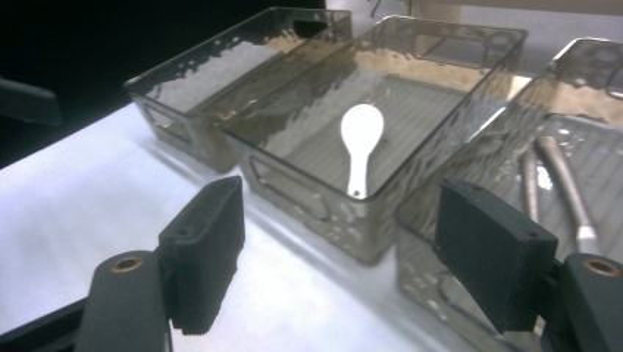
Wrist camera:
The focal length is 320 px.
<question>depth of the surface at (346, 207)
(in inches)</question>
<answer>Approximately 7.8 inches.</answer>
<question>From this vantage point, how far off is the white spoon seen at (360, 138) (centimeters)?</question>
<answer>Its depth is about 32.0 centimeters.</answer>
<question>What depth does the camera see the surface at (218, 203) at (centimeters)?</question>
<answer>Somewhere near 7.8 centimeters.</answer>
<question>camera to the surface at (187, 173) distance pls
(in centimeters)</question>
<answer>Depth: 35.4 centimeters.</answer>
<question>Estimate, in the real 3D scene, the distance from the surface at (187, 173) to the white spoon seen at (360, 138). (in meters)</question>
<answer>Roughly 0.193 meters in a straight line.</answer>
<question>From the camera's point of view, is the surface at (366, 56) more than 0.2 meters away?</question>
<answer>yes</answer>
